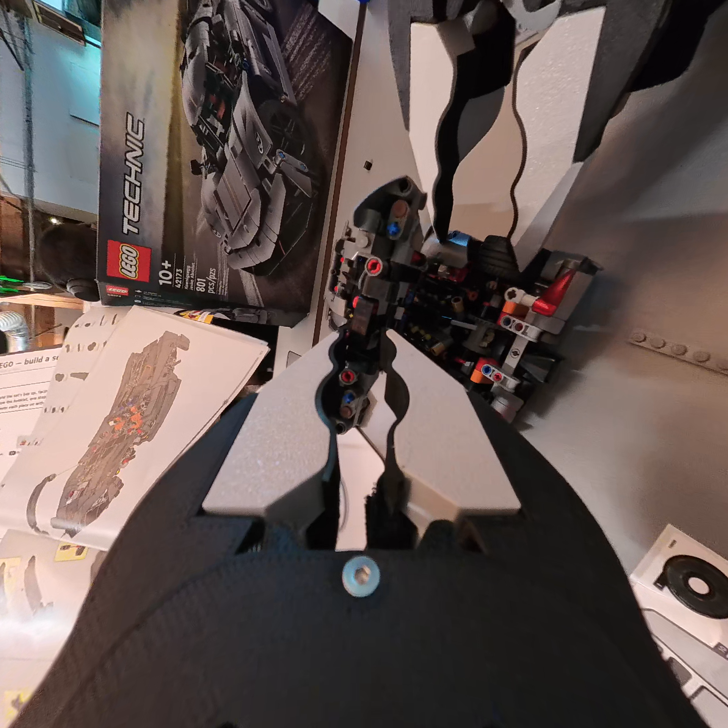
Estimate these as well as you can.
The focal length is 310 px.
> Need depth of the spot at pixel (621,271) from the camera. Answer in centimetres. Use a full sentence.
The spot at pixel (621,271) sits 17.0 cm from the camera.
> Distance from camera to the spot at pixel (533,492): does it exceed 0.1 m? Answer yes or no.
No
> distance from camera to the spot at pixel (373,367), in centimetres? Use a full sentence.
The spot at pixel (373,367) appears at a camera distance of 13.5 cm.
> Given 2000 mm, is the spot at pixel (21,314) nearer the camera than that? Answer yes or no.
No
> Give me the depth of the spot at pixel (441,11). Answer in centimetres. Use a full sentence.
From the viewpoint of this photo, the spot at pixel (441,11) is 12.0 cm away.
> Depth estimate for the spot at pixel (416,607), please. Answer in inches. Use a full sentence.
The distance between the lens and the spot at pixel (416,607) is 1.8 in.
